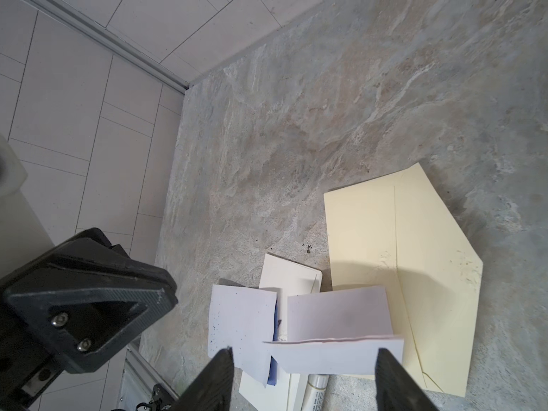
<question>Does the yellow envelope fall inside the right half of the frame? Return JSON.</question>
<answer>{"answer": "yes"}</answer>
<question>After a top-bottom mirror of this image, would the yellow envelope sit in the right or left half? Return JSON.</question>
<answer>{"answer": "right"}</answer>
